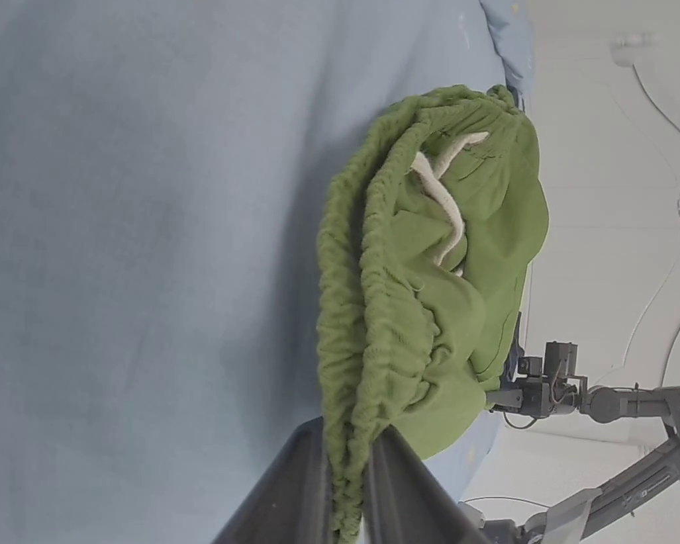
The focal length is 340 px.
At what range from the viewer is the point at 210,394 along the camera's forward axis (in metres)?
0.104

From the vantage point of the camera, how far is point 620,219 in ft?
2.729

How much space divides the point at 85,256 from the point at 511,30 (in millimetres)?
841

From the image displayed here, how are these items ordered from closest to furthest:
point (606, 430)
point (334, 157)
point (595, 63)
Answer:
point (334, 157)
point (606, 430)
point (595, 63)

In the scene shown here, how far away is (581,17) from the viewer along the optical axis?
102.6 centimetres

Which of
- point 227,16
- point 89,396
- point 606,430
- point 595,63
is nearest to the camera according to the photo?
point 89,396

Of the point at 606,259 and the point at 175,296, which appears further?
the point at 606,259

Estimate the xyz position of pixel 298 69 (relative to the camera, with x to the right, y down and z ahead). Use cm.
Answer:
(-1.7, -8.2, 12.5)

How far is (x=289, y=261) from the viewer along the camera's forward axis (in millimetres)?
131

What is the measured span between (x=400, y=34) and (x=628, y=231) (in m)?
1.008

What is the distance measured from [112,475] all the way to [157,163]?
0.086 metres

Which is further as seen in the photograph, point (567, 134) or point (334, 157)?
point (567, 134)

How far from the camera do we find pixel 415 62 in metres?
0.230

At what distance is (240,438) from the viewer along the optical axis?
0.380ft

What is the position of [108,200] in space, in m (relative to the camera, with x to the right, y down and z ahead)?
(-0.056, -0.017, 0.073)

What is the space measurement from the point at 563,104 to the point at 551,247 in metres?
0.530

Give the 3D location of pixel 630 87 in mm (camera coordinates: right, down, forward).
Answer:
(1005, -614, 853)

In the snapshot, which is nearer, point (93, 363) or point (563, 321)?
point (93, 363)

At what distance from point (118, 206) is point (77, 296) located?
24 millimetres

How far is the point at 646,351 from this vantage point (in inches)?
29.03

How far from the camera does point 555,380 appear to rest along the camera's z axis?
470 millimetres

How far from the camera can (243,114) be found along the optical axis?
0.345ft

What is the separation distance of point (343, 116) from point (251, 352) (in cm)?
11.4
